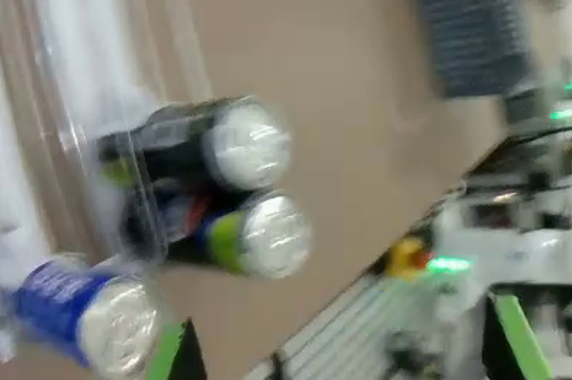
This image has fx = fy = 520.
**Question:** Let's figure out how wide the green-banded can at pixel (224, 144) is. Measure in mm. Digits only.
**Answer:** 48

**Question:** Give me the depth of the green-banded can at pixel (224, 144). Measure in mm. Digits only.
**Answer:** 288

